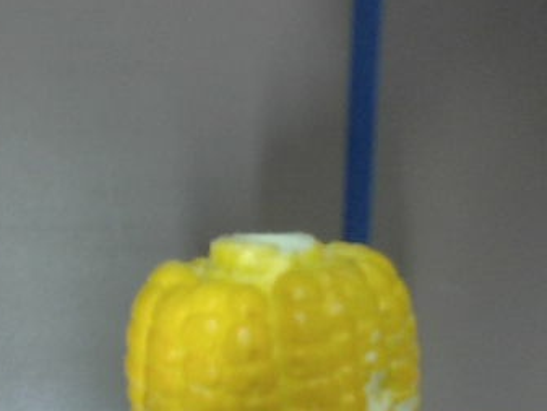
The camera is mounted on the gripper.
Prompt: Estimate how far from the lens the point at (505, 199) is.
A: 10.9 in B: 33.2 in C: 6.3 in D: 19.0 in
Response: A

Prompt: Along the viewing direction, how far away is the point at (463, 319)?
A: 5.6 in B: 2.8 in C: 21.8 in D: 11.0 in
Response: D

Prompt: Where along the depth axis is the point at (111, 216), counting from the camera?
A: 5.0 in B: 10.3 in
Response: B

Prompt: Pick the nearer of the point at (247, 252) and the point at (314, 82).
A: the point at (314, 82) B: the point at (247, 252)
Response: B

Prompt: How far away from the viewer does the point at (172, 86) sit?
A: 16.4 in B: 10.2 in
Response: B

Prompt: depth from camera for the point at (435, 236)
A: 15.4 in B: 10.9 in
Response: B

